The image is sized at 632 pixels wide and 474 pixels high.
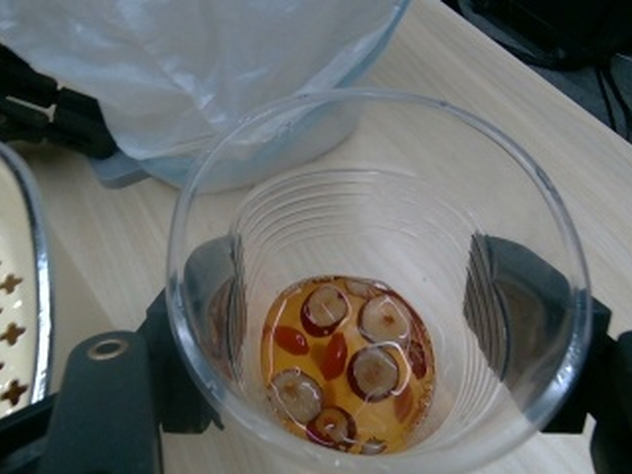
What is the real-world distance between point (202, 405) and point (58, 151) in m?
0.30

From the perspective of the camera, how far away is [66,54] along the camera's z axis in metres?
0.21

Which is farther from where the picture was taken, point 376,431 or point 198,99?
point 198,99

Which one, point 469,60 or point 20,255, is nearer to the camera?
point 20,255

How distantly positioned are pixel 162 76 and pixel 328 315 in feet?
0.43

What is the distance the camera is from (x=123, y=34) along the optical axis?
0.18 m

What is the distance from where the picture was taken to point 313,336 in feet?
0.46

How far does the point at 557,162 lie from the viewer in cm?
33.9

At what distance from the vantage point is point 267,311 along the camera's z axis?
0.504 ft

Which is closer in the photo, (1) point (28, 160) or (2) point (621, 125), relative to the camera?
(1) point (28, 160)

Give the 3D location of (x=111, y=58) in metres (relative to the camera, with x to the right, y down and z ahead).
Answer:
(-0.095, -0.083, 0.199)

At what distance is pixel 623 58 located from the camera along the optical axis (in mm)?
1565

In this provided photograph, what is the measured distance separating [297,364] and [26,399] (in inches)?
3.00

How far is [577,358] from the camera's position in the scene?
7.3cm

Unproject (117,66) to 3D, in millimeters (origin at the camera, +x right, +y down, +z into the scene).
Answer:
(-93, -81, 202)

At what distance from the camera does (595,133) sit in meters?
0.36

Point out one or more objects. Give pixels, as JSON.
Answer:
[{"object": "clear cup", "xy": [376, 297]}]

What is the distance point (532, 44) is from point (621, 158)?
1446mm
